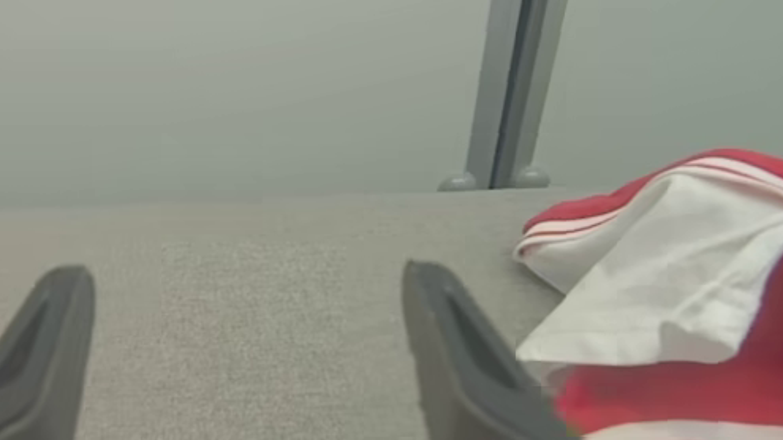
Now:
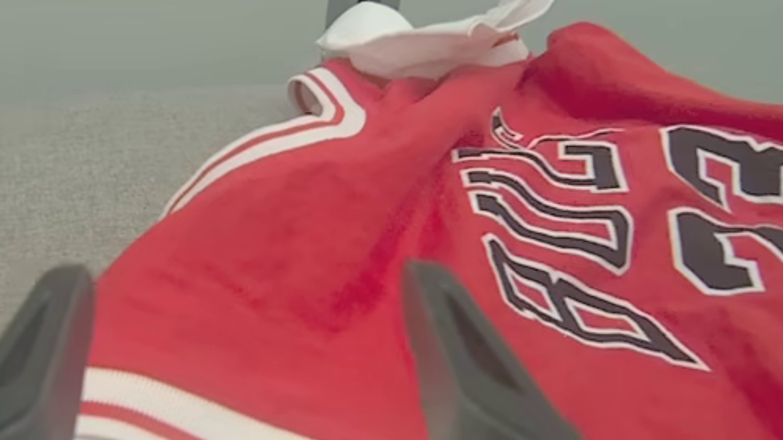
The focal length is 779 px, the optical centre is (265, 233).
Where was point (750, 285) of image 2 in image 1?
out of view
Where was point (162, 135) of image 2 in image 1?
[354, 238]
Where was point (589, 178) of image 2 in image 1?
hidden
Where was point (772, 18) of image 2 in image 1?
out of view
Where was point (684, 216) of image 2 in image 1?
out of view
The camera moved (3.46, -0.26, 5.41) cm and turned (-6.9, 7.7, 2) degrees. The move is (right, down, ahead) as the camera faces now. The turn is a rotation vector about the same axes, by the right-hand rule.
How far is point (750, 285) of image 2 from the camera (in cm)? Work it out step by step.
Same point in image 1: out of view, so can't triangulate
Depth by eye ≈ 23.4 cm
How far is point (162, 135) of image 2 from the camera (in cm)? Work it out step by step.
Same point in image 1: (354, 238)
Lens distortion: small
Without the rotation = (354, 238) rotated by (6.9, -7.7, -2) degrees = (248, 143)
Parallax in x = 248 − 162 = 86 px
Pixels from centre = 248 − 265 = -17 px
Depth = (focal length × move right − pixels from centre × move ahead) / parallax = (779 × 3.46 − (-17) × 5.41) / 86 = (2695.34 − (-91.97)) / 86 = 2787.31 / 86 = 32.4 cm
